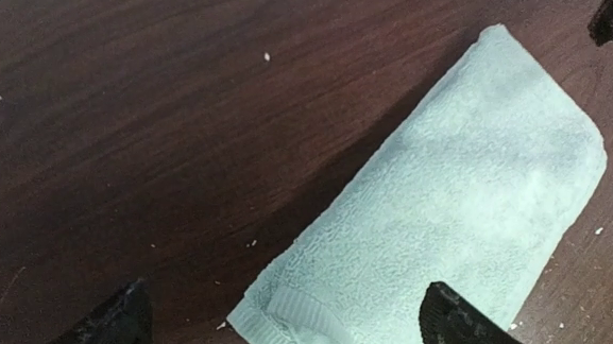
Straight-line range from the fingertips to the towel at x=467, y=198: 127 mm.
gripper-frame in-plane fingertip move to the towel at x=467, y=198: 98 mm to the right, then 22 mm down.
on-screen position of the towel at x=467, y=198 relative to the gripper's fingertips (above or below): Above.
